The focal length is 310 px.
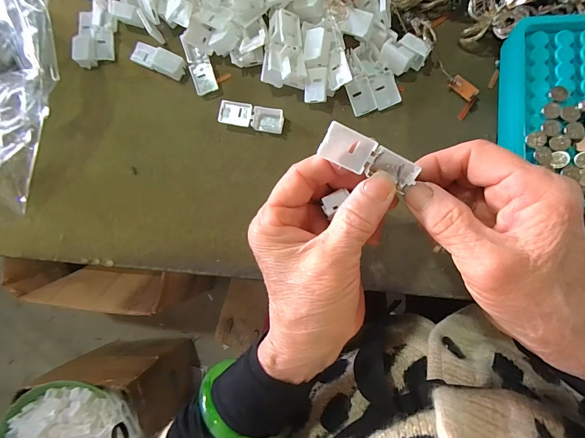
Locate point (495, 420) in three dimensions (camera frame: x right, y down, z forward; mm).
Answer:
(112, 111, 171)

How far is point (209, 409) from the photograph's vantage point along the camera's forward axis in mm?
222

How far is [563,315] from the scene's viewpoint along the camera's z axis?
0.449ft

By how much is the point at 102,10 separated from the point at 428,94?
1.025 ft

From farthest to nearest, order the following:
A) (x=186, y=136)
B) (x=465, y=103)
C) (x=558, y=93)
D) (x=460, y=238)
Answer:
(x=186, y=136)
(x=465, y=103)
(x=558, y=93)
(x=460, y=238)

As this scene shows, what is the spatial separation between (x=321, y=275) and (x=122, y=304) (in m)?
0.746

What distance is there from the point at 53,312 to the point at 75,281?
561mm

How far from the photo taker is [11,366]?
1.061m

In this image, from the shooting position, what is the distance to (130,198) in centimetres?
29.4

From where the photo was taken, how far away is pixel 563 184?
0.139 meters

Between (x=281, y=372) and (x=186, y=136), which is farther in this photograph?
(x=186, y=136)

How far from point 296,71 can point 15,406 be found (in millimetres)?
958

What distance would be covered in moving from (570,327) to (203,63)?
0.313m

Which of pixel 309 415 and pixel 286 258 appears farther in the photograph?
pixel 309 415

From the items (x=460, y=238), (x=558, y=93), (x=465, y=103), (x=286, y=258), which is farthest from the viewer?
(x=465, y=103)

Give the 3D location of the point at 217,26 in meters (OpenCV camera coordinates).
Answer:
(-0.062, -0.160, 0.263)

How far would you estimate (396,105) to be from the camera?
0.869 feet

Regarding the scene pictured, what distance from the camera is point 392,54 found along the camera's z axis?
25.2cm

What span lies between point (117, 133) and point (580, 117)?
0.368 metres

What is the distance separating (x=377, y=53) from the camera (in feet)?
0.863

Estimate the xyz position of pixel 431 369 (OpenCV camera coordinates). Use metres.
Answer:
(0.112, 0.122, 0.251)

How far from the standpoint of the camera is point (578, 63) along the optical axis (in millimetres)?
216
